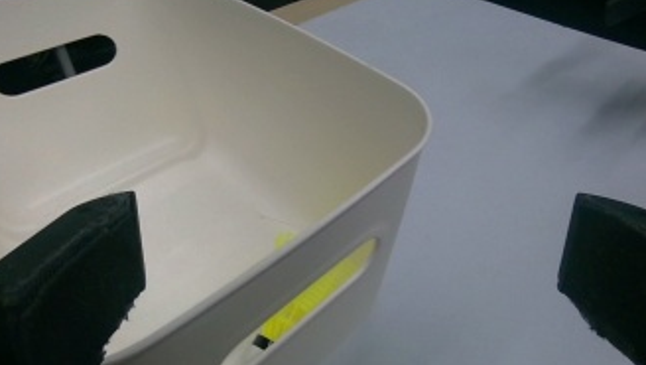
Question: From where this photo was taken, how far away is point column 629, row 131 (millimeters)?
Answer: 431 mm

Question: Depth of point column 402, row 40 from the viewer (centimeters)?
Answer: 57.1 cm

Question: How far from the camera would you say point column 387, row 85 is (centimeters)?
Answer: 20.1 cm

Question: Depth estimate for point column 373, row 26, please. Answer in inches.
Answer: 23.6 in

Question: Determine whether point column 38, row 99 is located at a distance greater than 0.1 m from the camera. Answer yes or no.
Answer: yes

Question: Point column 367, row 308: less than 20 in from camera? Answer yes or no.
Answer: yes

